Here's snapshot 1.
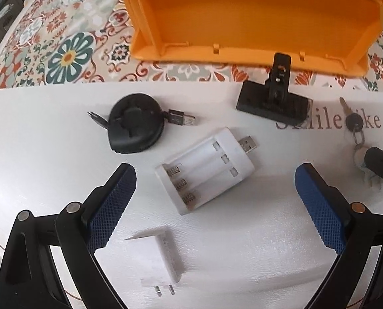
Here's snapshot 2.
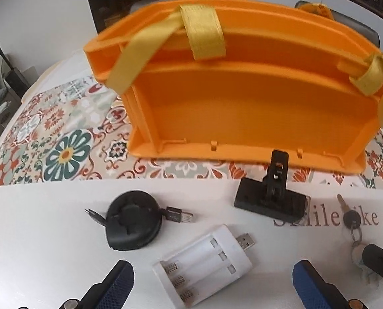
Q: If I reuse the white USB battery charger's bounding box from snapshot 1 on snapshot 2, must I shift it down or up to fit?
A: down
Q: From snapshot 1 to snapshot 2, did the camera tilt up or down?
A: up
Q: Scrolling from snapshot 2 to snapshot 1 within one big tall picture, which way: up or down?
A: down
